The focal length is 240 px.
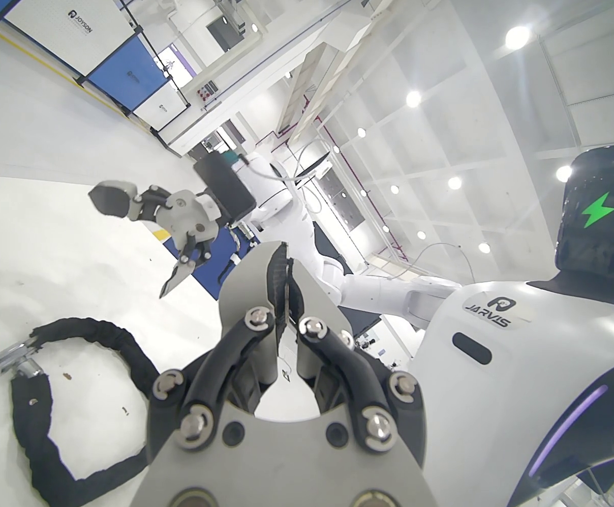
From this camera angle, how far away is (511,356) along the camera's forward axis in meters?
0.317

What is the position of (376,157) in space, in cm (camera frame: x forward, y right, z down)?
(601.9, 167.4, -230.4)

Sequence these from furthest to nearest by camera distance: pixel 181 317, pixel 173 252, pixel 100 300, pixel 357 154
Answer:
1. pixel 357 154
2. pixel 173 252
3. pixel 181 317
4. pixel 100 300

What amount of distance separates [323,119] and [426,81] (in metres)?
3.710

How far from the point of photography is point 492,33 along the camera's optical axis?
8.361 ft

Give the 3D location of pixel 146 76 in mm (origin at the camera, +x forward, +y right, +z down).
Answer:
(3663, -2581, -2885)

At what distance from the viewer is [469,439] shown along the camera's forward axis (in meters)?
0.313

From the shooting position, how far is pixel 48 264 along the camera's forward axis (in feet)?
1.021

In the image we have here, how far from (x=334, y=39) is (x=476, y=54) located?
7.405 ft

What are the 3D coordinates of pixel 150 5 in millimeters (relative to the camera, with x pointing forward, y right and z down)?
(4151, -2945, -4752)

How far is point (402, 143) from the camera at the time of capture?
16.345ft

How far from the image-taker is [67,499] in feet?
0.495

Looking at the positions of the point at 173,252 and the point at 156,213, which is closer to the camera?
the point at 156,213

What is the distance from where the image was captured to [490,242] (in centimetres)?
452.0

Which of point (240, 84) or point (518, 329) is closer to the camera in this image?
point (518, 329)

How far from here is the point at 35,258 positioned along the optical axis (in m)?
0.299

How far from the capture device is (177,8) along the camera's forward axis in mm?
4525

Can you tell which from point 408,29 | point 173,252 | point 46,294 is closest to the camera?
point 46,294

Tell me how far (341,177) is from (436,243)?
3077mm

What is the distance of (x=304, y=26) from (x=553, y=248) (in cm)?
525.2

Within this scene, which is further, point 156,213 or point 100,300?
point 100,300

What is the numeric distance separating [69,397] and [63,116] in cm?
308.0

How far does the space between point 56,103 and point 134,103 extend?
2386mm
